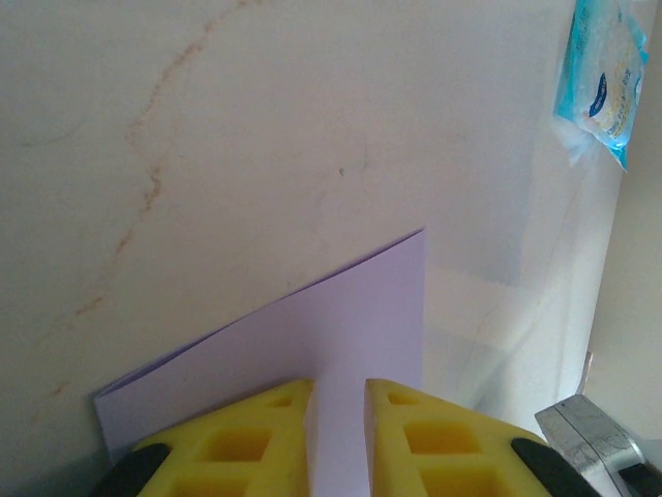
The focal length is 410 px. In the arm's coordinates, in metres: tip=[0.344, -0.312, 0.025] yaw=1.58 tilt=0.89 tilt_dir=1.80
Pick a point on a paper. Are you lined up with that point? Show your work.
Paper: at (350, 328)
Spot straight below the gripper: (311, 385)
Gap right in the image ~ 0.015 m
Gap up in the image ~ 0.009 m
Image right, in the arm's axes = (cos(yaw), sin(yaw)) = (cos(1.58), sin(1.58)) = (-0.009, 1.000)
Image up, in the arm's axes = (-sin(yaw), cos(yaw)) = (-1.000, -0.009)
Move = gap right * image right + gap up * image up = 0.015 * (-0.009, 1.000) + 0.009 * (-1.000, -0.009) = (-0.009, 0.015) m
Target = tip + move = (0.344, -0.312) + (-0.009, 0.015) = (0.335, -0.297) m
Distance to move = sqrt((-0.009)**2 + 0.015**2) = 0.017 m
Lined up (within 0.02 m)? 0.017 < 0.02, so yes
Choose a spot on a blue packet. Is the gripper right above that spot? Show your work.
Blue packet: at (605, 59)
Spot straight below the gripper: (311, 385)
Gap right in the image ~ 0.231 m
Gap up in the image ~ 0.096 m
Image right, in the arm's axes = (cos(yaw), sin(yaw)) = (cos(1.58), sin(1.58)) = (-0.009, 1.000)
Image up, in the arm's axes = (-sin(yaw), cos(yaw)) = (-1.000, -0.009)
Move = gap right * image right + gap up * image up = 0.231 * (-0.009, 1.000) + 0.096 * (-1.000, -0.009) = (-0.098, 0.230) m
Target = tip + move = (0.344, -0.312) + (-0.098, 0.230) = (0.246, -0.082) m
Distance to move = sqrt((-0.098)**2 + 0.230**2) = 0.250 m
Lined up (within 0.02 m)? 0.250 >= 0.02, so no
